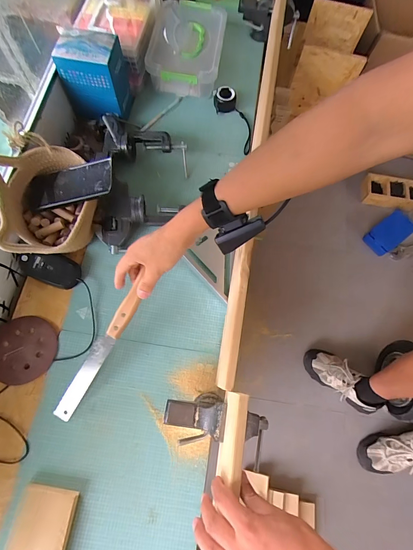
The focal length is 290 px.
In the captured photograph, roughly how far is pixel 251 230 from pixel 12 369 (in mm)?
476

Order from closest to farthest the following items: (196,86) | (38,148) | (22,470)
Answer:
(22,470), (38,148), (196,86)

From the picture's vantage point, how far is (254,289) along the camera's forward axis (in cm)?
110.9

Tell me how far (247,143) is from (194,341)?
46.4 cm

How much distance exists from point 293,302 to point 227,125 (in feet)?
2.280

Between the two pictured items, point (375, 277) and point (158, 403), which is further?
point (375, 277)

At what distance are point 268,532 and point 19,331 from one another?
1.628ft

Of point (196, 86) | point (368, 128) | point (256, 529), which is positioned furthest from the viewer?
point (196, 86)

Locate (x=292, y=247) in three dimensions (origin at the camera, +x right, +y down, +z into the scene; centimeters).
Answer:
(35.4, -11.2, 118.7)

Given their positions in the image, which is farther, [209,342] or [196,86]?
[196,86]

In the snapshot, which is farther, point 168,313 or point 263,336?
point 263,336

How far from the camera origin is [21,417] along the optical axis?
49.8cm

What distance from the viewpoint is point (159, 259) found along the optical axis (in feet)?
1.356

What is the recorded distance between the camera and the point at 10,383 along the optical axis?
20.10 inches

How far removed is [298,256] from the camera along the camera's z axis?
3.906 feet

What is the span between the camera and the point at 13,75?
2.704 ft

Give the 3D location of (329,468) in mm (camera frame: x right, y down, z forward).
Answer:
(405, 635, 957)

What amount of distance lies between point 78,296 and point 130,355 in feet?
0.494

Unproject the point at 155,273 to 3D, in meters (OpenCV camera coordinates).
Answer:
(-0.074, -0.002, 0.428)

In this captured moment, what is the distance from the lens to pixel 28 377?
0.514 meters

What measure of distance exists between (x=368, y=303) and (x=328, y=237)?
310 mm

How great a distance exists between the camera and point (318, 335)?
3.556 ft

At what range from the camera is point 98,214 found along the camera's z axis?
0.553m
